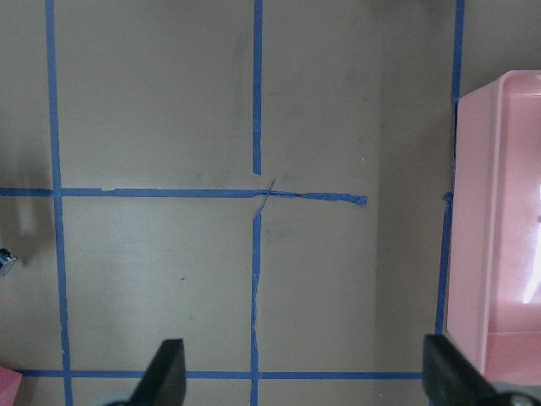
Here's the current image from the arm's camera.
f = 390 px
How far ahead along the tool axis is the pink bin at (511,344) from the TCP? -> about 30.9 centimetres
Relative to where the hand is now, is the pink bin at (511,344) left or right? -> right
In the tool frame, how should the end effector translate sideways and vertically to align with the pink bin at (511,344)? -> 28.0 centimetres to the right, 14.7 centimetres down
